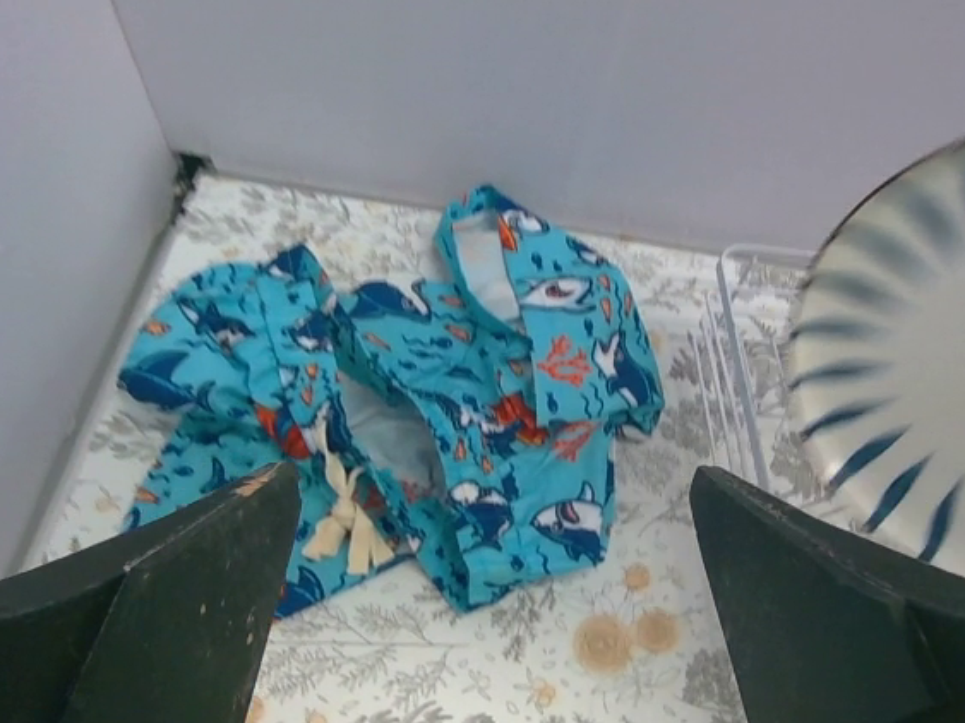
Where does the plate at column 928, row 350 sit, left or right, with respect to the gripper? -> Right.
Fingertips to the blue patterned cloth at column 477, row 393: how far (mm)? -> Around 352 millimeters.
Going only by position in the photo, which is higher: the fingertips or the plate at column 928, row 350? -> The plate at column 928, row 350.
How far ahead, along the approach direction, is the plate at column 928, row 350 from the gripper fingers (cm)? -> Around 13.2 centimeters.
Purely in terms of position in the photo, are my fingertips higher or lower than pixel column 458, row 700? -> Higher.
